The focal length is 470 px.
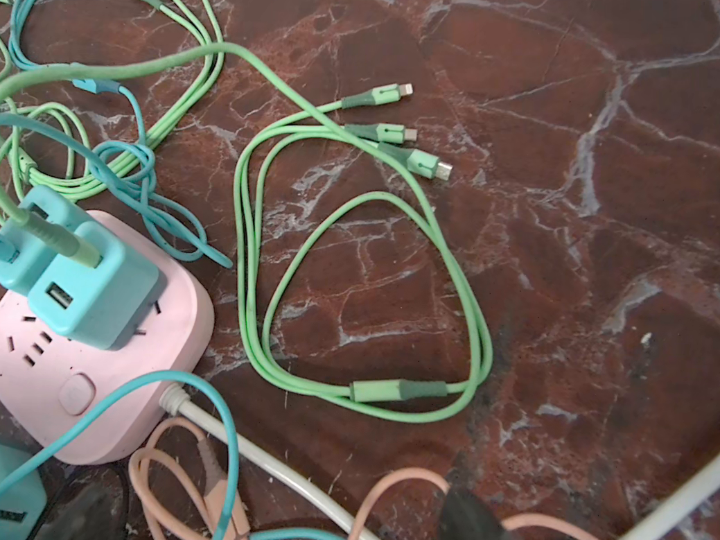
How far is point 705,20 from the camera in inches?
10.73

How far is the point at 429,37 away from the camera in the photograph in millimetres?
278

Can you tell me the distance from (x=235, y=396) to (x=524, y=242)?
15.6 cm

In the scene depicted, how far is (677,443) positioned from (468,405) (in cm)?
7.8

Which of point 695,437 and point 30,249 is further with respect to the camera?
point 695,437

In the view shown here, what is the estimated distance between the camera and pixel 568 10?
27.9cm

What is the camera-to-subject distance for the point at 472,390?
217 millimetres

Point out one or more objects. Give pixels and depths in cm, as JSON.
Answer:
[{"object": "teal plugs", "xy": [89, 290], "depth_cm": 16.4}, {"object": "pink socket", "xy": [53, 370], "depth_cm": 20.1}]

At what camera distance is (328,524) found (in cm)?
21.1

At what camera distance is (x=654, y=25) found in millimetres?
273

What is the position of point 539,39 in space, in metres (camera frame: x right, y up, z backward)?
(0.095, 0.119, -0.274)

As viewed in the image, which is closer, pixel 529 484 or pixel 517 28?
pixel 529 484

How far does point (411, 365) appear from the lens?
22.9cm

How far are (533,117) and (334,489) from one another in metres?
0.20

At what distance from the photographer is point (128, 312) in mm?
189

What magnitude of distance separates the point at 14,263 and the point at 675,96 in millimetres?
315

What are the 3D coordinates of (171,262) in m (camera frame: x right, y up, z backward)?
(-0.093, 0.003, -0.216)
